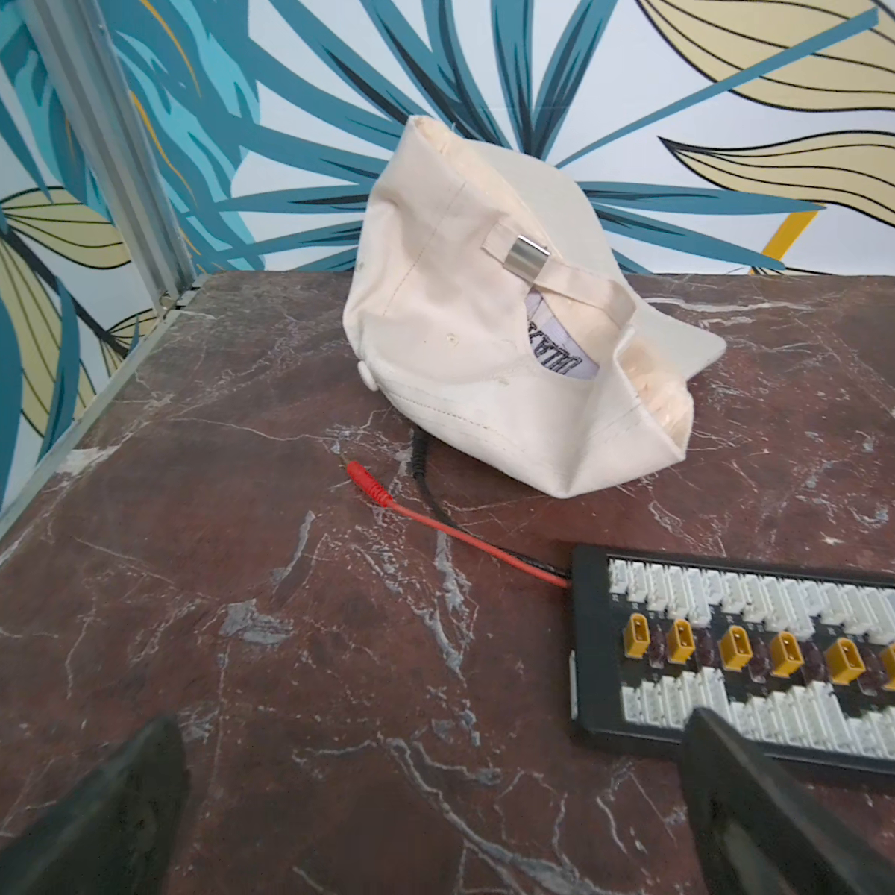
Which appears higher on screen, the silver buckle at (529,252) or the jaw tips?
The silver buckle at (529,252).
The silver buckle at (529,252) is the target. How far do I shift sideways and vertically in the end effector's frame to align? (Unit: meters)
0.057 m to the right and 0.051 m up.
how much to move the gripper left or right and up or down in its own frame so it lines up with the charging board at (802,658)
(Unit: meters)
0.129 m to the right and 0.053 m down.
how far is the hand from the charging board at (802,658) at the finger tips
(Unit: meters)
0.153 m.
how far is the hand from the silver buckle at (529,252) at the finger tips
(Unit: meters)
0.255 m.
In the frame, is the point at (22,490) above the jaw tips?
Yes.
